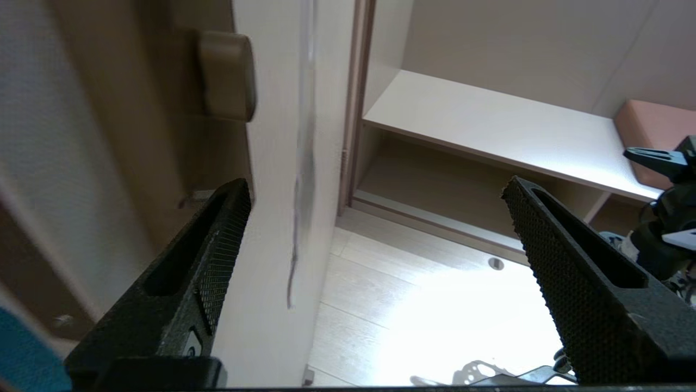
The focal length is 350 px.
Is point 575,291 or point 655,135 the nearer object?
point 575,291

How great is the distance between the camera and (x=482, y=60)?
1.342 m

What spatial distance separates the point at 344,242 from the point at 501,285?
55.6cm

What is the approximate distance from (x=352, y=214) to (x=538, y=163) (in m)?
0.648

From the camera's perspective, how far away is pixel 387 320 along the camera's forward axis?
1.062 m

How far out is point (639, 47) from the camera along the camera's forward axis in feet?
3.769

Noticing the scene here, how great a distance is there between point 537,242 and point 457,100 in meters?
1.325

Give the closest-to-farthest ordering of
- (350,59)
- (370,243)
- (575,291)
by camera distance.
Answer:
(575,291) → (350,59) → (370,243)

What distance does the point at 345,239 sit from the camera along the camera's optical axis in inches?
49.57

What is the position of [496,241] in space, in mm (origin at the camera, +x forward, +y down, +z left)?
(1278, 145, -539)

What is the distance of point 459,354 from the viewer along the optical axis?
1015 millimetres

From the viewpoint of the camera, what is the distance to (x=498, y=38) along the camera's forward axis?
127.6 centimetres

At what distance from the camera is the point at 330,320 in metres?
1.046

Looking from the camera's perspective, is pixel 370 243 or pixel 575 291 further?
pixel 370 243

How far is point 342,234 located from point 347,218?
8.1 centimetres

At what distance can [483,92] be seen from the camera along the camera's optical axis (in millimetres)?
1381

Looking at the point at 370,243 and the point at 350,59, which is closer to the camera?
the point at 350,59

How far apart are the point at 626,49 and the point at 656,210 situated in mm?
892

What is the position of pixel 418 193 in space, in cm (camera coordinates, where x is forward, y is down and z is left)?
(144.3, -3.4, -28.9)

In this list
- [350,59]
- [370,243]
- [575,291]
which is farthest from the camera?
[370,243]

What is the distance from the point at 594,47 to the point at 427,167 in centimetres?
71.8

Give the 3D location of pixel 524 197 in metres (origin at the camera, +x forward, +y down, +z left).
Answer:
(0.114, -0.001, -0.057)

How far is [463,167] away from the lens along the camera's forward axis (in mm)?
1575
